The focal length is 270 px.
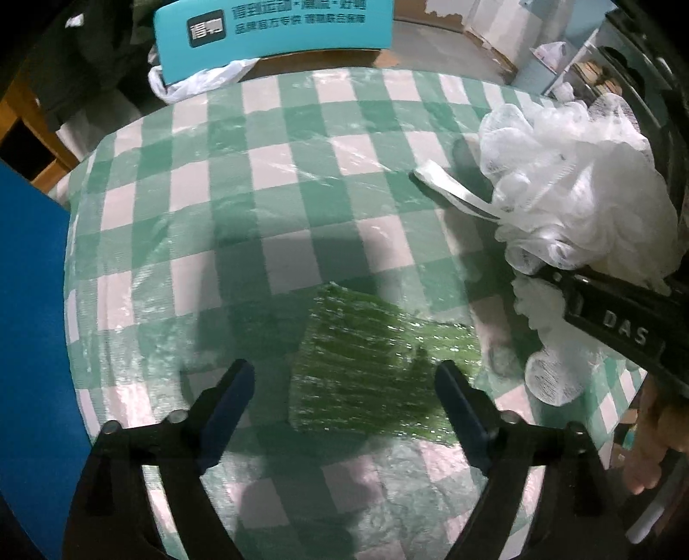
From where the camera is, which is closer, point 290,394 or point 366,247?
point 290,394

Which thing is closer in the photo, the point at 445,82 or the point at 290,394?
the point at 290,394

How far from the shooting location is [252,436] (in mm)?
125

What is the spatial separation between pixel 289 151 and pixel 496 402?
223 millimetres

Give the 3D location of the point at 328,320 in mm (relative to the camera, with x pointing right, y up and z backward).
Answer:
(-8, -17, -147)

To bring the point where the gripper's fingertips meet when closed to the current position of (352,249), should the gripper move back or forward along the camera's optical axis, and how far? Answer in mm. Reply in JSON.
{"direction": "forward", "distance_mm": 28}

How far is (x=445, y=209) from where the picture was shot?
0.171 m

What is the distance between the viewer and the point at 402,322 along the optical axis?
0.153 meters

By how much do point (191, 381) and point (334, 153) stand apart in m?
0.171

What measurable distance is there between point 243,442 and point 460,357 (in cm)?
13.6

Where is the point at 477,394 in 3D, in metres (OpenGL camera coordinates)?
(0.049, -0.038, -0.082)

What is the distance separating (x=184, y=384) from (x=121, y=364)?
0.149 ft

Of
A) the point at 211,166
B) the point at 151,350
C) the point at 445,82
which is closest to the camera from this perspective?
the point at 151,350

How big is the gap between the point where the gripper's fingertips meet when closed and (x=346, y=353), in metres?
0.013

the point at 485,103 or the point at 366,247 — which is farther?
the point at 485,103

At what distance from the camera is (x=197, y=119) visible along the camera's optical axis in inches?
5.79

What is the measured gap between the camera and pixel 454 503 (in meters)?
0.119

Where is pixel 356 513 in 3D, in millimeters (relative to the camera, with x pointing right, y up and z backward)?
(8, -135, -117)

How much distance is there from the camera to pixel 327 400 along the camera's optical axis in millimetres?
135

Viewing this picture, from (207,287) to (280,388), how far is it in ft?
0.231

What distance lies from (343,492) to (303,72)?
0.300 metres

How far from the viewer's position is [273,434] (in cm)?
12.8

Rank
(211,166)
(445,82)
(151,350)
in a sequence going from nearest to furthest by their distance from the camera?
(151,350) < (211,166) < (445,82)

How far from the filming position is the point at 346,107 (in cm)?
16.9

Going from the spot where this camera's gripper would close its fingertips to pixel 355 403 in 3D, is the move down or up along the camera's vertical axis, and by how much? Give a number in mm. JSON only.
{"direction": "down", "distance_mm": 28}

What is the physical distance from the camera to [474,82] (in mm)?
187

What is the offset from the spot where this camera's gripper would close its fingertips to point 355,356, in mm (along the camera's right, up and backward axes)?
(7, -2, -13)
